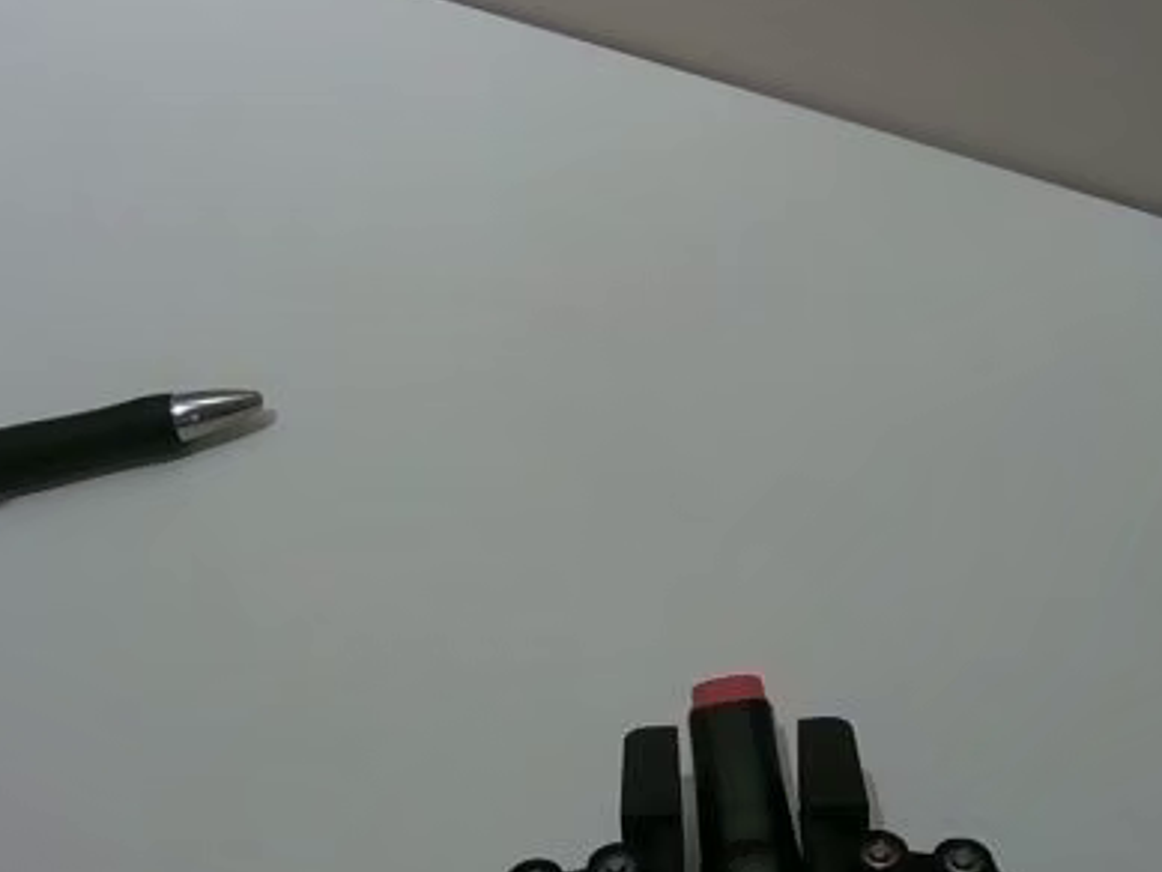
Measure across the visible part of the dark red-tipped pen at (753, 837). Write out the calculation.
Physical size ≈ 1.2 cm
Edges: (701, 842), (796, 834)
Size in pixels = √((796 - 701)² + (842 - 834)²) = 95 px
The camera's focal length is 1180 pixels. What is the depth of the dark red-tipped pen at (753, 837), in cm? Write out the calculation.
Depth = focal length · physical size / size in pixels = 1180 · 1.2 / 95 = 14.9 cm
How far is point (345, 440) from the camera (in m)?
0.239
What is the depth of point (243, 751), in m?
0.198
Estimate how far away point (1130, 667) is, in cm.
19.9
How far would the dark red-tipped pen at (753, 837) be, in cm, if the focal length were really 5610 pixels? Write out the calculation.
Depth = focal length · physical size / size in pixels = 5610 · 1.2 / 95 = 70.9 cm
